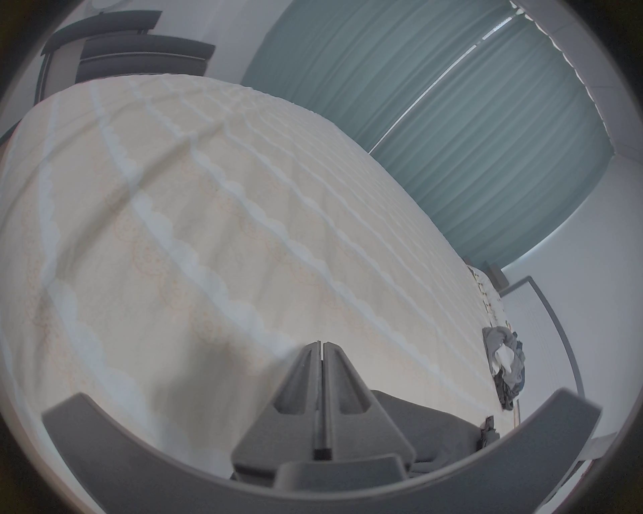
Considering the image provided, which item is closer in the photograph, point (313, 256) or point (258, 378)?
point (258, 378)

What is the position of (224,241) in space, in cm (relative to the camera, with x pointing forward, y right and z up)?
(11.6, -7.0, 1.2)

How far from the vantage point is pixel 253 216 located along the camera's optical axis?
145mm

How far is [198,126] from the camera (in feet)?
0.544

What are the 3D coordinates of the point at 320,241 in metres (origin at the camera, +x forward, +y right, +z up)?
(0.182, -0.001, 0.017)

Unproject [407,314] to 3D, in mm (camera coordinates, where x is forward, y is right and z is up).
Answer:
(207, 113, -74)

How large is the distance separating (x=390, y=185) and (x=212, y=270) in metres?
0.791

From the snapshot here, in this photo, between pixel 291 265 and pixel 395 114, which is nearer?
pixel 291 265

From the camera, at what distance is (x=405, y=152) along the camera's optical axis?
119.5cm

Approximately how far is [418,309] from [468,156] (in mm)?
1549

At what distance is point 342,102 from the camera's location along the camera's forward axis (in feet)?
3.786

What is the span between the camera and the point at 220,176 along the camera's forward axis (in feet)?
0.476

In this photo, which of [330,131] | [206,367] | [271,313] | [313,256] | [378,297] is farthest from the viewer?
[330,131]

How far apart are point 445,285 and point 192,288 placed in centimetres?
51.9

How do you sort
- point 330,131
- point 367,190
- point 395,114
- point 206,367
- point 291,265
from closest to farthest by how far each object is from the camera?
point 206,367, point 291,265, point 367,190, point 330,131, point 395,114

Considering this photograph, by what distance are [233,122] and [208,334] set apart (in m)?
0.298

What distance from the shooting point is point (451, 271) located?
56.4 centimetres

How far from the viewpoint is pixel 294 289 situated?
0.130 m

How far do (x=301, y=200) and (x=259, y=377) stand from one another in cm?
18.1

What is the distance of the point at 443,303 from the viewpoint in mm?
320

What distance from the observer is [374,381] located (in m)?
0.123

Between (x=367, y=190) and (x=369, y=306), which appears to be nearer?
(x=369, y=306)

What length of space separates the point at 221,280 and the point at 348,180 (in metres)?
0.340
